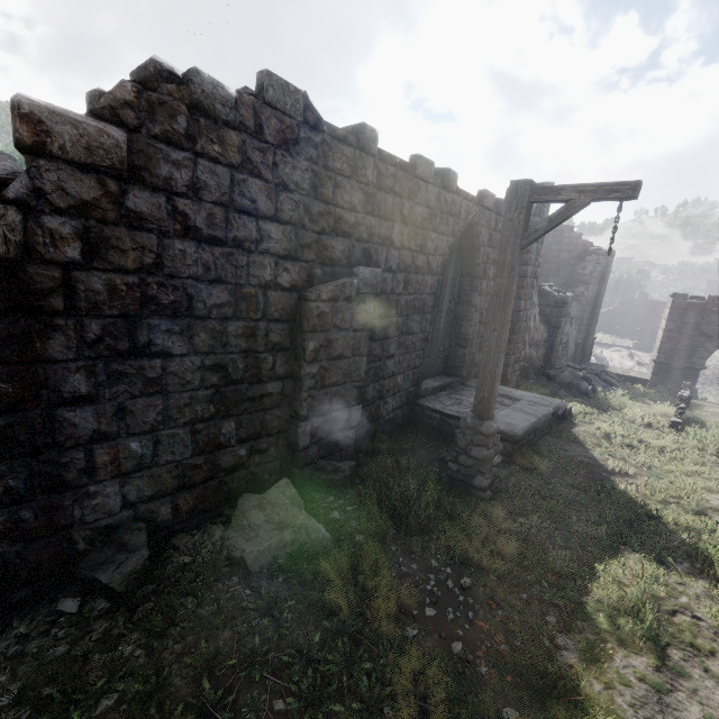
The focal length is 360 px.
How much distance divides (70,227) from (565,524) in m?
6.97

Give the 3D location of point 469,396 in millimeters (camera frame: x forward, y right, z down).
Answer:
(9156, 2790, 930)

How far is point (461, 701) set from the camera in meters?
2.92

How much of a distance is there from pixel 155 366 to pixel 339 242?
3030mm

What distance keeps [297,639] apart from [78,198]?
14.2ft

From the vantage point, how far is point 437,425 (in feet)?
26.5

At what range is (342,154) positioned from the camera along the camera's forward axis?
502 cm

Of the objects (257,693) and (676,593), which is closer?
(257,693)

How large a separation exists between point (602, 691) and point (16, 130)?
6.39 meters

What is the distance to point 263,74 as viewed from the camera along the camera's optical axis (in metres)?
4.05

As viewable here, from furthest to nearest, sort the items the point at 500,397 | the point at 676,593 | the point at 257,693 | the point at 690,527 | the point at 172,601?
the point at 500,397
the point at 690,527
the point at 676,593
the point at 172,601
the point at 257,693

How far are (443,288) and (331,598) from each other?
23.0ft

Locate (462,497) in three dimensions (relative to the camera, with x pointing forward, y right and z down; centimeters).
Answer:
(559, 160, 214)

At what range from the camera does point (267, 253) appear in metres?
4.50

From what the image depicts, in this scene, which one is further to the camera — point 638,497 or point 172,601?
point 638,497

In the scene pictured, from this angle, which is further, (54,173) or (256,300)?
(256,300)

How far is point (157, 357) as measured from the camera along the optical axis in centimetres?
377

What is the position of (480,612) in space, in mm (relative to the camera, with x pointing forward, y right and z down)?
(3748, 1259, 2641)

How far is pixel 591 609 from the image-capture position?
12.9ft

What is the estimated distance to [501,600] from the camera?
3.92 m

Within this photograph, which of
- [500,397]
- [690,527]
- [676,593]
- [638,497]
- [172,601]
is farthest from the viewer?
[500,397]

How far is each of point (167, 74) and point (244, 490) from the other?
191 inches

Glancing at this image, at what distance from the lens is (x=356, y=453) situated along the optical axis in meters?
6.77
